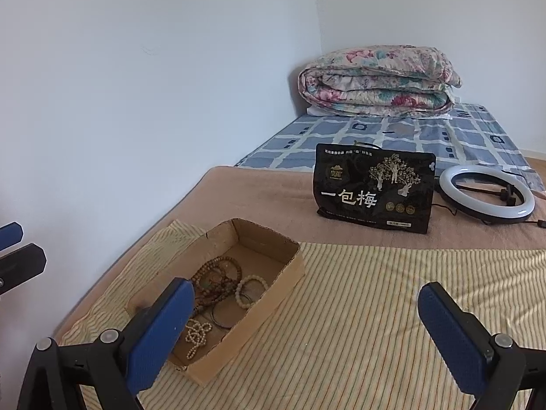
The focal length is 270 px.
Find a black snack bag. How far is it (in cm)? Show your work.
Pixel: (366, 186)
Endpoints: (368, 225), (377, 148)
Size in the image = sqrt((377 - 368)^2 + (225 - 148)^2) = 78 px
Physical size: about 14.8 cm
Distance = focal length * physical size / size in the image = 270 * 14.8 / 78 = 51.2 cm
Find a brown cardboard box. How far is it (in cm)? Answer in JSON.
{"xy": [266, 254], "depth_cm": 47.7}
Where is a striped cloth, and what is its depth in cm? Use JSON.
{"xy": [341, 379], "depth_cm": 27.7}
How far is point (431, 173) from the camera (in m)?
0.438
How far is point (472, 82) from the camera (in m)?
1.275
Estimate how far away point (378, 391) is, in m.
0.255
